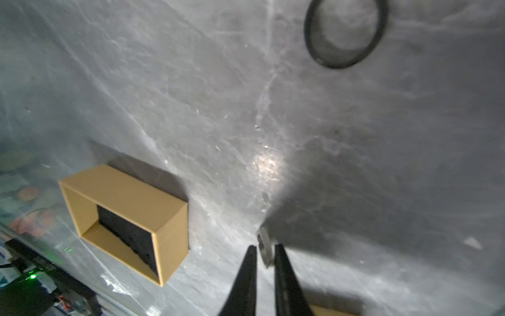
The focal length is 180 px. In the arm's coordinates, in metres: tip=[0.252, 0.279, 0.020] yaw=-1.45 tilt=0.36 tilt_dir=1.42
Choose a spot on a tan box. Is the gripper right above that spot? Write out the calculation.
Tan box: at (100, 186)
Going straight down, the gripper lands at: (262, 252)
Error right in the picture ≈ -0.105 m
Error up in the picture ≈ 0.024 m
Picture right, in the arm's axes = (cos(yaw), sin(yaw)) = (cos(-1.45), sin(-1.45)) = (0.121, -0.993)
Picture up, in the arm's axes = (-sin(yaw), cos(yaw)) = (0.993, 0.121)
Move = error right × picture right + error up × picture up = -0.105 × (0.121, -0.993) + 0.024 × (0.993, 0.121) = (0.011, 0.107) m
New position = tip + move = (0.252, 0.279) + (0.011, 0.107) = (0.263, 0.386) m
Length of the move = √(0.011² + 0.107²) = 0.108 m
Lined up (within 0.02 m)? 0.108 ≥ 0.02, so no
